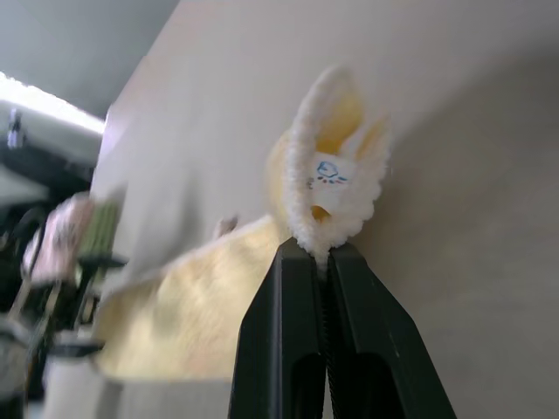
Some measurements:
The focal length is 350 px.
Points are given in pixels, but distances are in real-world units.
1. How far is the spot at x=344, y=147 located from the spot at x=209, y=214?
24.4 centimetres
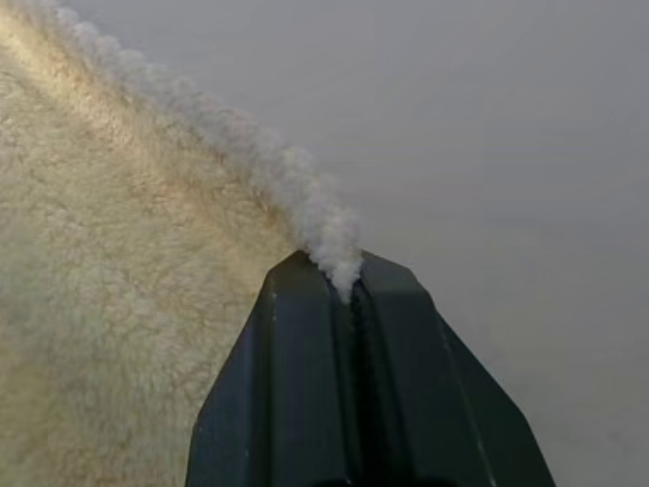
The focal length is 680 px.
2. How far is the spot at x=97, y=257 located from the spot at x=157, y=217?
1.2 centimetres
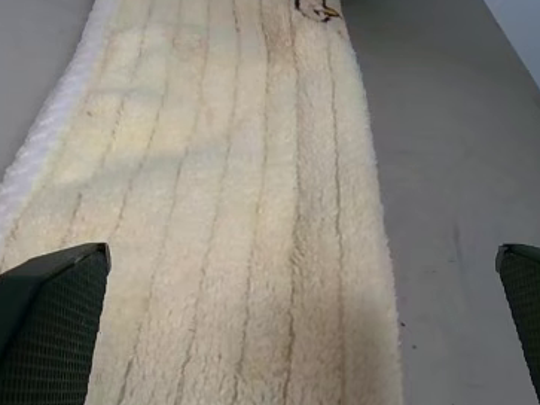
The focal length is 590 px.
3. How far is the spot at x=222, y=316 located from the spot at x=0, y=305?
8.8 centimetres
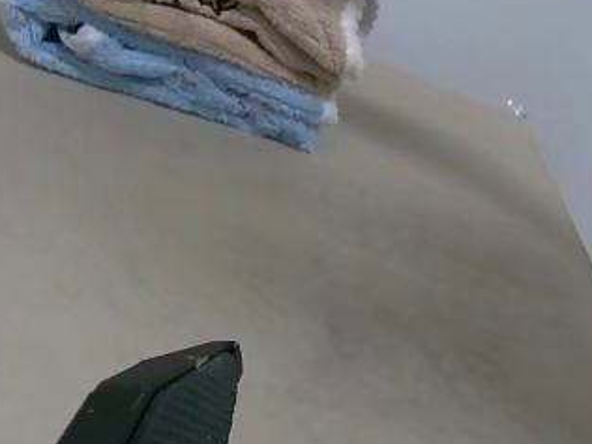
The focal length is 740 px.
4. How far is the spot at x=45, y=19 located from the spot at x=218, y=398?
32.5 centimetres
